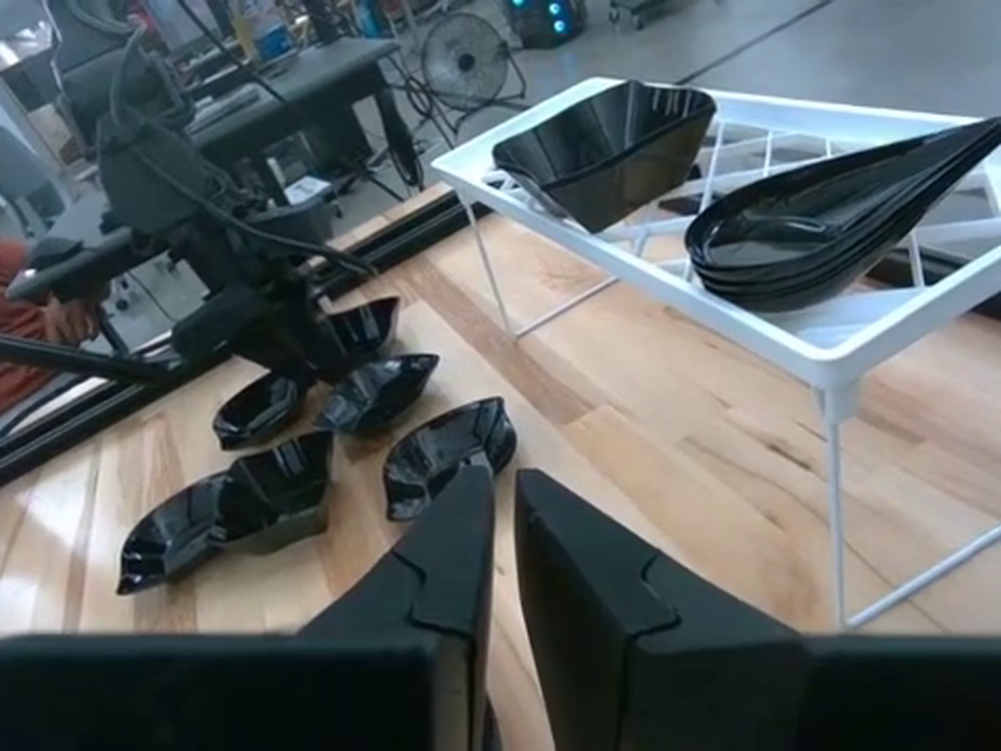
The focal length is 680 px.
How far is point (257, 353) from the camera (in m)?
0.54
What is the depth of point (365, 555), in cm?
40.3
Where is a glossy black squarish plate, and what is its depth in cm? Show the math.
Location: (468, 437)
Opposite edges: (385, 489), (510, 422)
Span in the image = sqrt((510 - 385)^2 + (489 - 422)^2) = 142 px
True span ≈ 8.8 cm
Depth = focal length * true span / span in the image = 680 * 8.8 / 142 = 42.1 cm
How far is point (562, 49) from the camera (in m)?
4.01
